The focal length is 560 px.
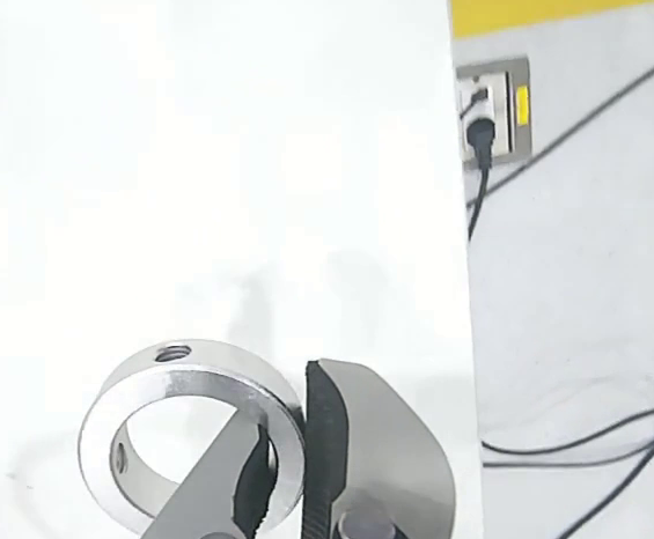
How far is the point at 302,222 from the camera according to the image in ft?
0.502

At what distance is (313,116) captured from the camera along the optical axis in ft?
0.485

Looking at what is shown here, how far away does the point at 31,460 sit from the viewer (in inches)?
6.97

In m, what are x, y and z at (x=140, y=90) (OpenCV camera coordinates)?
(-0.048, -0.045, 0.150)

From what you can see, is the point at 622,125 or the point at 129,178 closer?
the point at 129,178

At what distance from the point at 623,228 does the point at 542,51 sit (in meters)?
0.239

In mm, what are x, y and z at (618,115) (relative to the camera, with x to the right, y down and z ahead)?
(351, -182, 706)

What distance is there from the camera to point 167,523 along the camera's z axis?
85 mm

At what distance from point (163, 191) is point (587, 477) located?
81.6 centimetres

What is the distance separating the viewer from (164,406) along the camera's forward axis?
6.84 inches

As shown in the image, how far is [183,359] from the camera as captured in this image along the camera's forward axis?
4.50 inches

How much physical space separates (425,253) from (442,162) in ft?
0.077

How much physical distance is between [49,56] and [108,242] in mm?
49

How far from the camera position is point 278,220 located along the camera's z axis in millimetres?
153

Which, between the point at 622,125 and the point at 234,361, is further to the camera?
the point at 622,125

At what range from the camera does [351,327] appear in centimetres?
15.7

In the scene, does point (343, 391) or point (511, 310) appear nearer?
point (343, 391)

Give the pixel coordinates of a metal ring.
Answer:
[206, 385]
